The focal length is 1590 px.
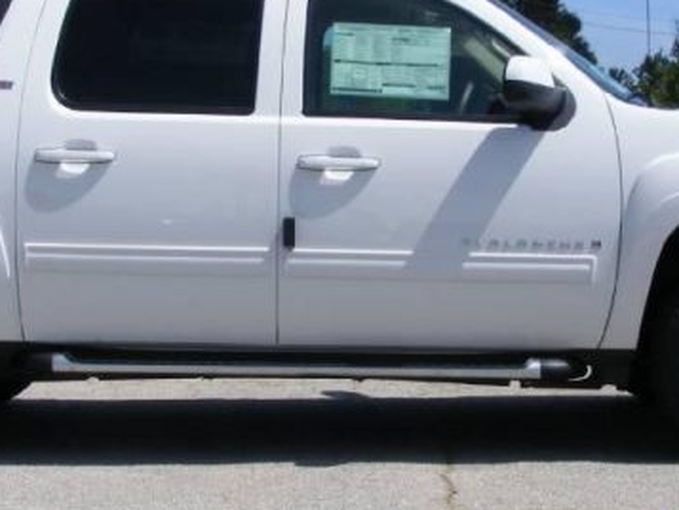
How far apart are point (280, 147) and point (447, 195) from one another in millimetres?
695

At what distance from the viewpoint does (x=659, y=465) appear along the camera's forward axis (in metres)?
6.67

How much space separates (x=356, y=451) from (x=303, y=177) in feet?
4.34

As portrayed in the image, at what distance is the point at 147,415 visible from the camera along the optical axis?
785cm

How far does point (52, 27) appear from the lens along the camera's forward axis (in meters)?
6.50

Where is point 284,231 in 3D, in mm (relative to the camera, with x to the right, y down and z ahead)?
(-221, -95, 6347)

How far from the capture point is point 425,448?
23.1 ft

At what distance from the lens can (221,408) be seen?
8075 mm

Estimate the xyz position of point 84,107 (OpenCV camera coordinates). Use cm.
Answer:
(-103, -60, 640)

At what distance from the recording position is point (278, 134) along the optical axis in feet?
20.8

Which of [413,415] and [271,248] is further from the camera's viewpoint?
[413,415]

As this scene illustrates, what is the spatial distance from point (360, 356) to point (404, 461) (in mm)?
544

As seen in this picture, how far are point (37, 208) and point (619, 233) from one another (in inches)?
92.0

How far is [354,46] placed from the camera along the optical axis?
6.54 m

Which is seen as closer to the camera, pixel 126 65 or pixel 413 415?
pixel 126 65

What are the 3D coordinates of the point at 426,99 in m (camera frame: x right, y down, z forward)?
(0.36, -0.63, 6.48)

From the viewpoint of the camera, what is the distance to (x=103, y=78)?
6482mm

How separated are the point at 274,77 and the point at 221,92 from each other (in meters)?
0.23

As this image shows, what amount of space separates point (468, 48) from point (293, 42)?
0.72m

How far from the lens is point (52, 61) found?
21.2 feet
